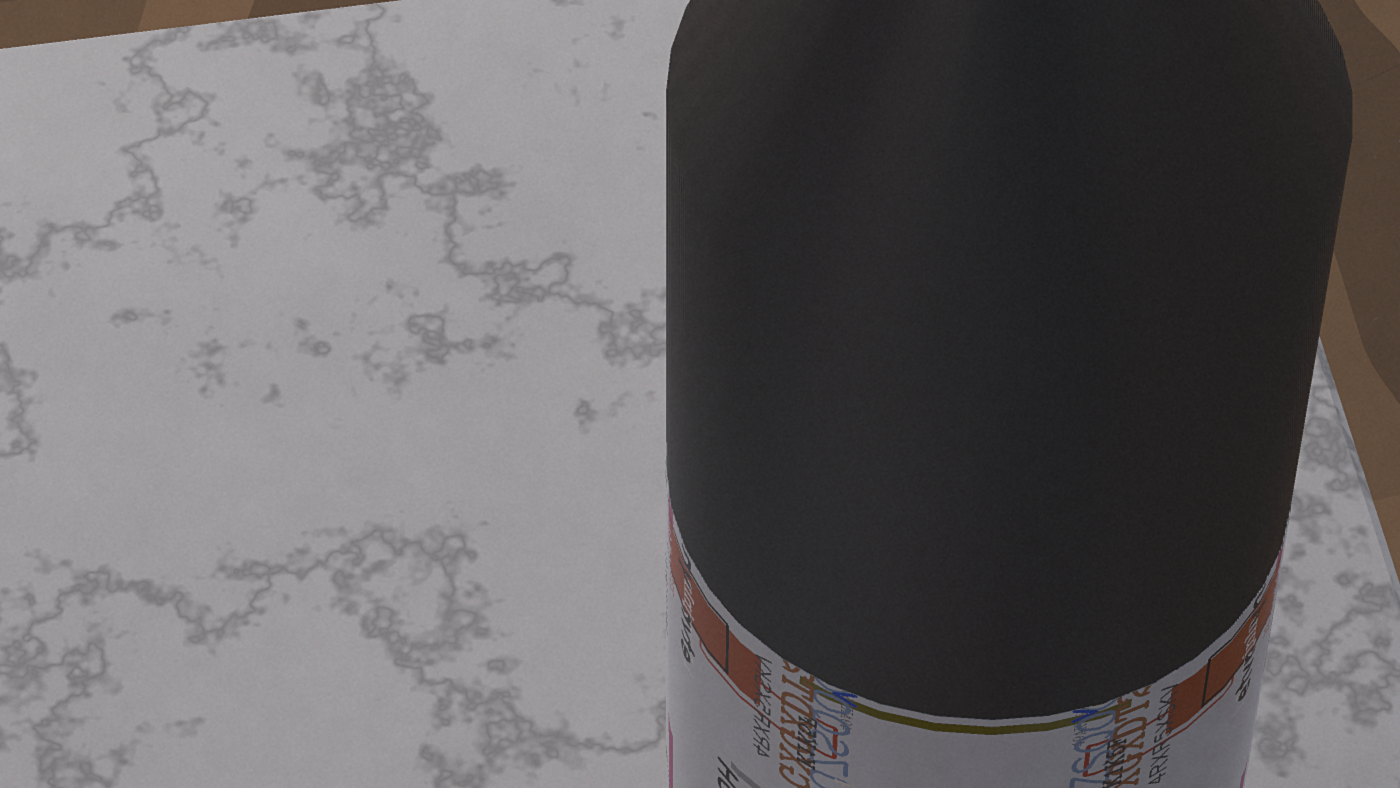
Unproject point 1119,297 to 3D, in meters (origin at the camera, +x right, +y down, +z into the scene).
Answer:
(0.051, -0.012, 0.588)

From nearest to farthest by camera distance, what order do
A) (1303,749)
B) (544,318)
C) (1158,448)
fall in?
(1158,448), (1303,749), (544,318)

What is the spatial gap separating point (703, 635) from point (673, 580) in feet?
0.041

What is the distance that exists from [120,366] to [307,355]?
0.113ft

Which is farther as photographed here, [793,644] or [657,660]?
[657,660]

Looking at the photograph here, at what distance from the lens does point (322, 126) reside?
0.923 meters

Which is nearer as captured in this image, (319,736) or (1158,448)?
(1158,448)

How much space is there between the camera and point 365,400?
0.881m

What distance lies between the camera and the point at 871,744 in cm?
66.0

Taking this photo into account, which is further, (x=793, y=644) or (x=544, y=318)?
(x=544, y=318)

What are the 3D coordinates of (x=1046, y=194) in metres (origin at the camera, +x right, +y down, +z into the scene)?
(0.042, -0.024, 0.581)

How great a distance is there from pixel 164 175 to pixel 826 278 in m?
0.344

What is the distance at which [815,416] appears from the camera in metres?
0.611

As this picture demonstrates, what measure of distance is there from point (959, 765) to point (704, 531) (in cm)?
4.8

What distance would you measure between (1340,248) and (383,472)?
0.931 metres

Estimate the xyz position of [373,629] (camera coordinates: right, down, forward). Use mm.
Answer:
(-58, 42, 849)

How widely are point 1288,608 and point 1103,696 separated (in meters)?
0.209

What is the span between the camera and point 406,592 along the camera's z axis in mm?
854

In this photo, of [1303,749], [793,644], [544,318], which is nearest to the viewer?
[793,644]

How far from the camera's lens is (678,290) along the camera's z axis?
63.0cm

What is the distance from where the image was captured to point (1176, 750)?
0.673 metres

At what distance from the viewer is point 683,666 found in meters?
0.691

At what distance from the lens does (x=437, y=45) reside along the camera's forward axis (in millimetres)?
936
